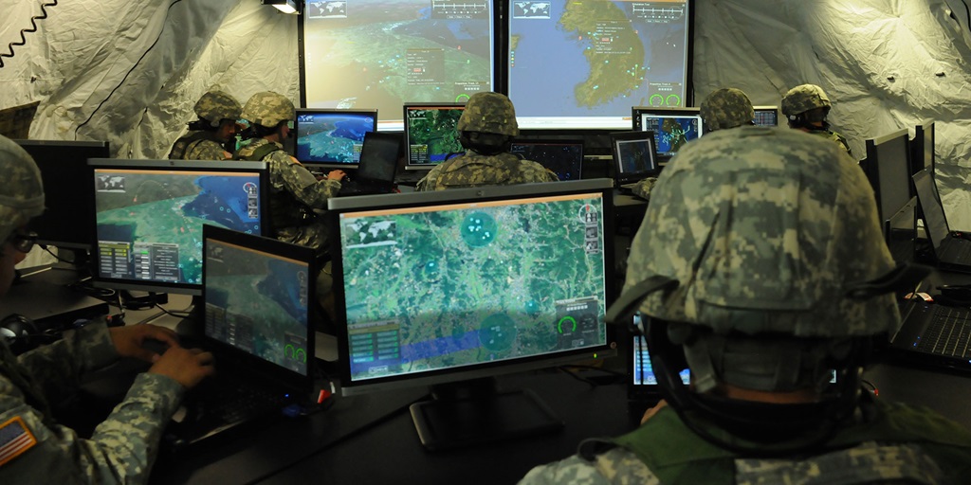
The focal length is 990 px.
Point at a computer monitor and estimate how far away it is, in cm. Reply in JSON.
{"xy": [471, 295], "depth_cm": 173.5}
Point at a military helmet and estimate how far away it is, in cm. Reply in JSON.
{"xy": [763, 239], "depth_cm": 113.6}
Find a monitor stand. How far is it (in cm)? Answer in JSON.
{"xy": [480, 414], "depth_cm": 179.1}
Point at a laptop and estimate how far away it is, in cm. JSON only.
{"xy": [250, 333], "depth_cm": 185.0}
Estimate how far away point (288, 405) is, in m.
1.806
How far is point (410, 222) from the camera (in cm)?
169.9
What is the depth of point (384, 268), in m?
1.690
